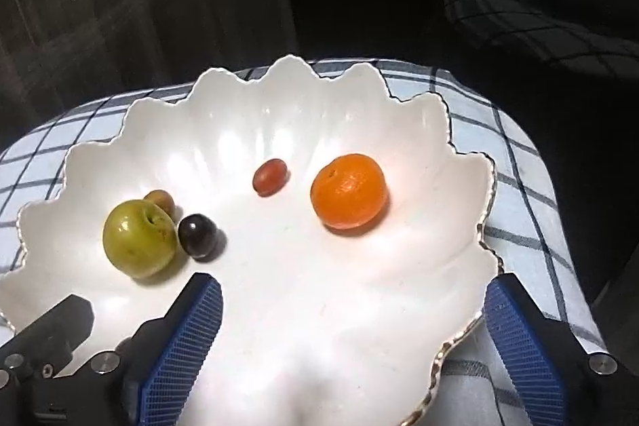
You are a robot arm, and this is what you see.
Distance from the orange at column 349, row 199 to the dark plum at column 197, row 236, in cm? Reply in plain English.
Estimated: 9.6 centimeters.
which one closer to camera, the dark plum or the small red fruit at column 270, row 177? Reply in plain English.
The dark plum is nearer.
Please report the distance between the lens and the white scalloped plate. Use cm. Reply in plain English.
19.7 centimeters or so.
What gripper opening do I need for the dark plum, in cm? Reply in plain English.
Something like 2.8 centimeters.
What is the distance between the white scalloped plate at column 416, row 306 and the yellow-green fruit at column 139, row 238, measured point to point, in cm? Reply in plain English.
I get 16.0 centimeters.
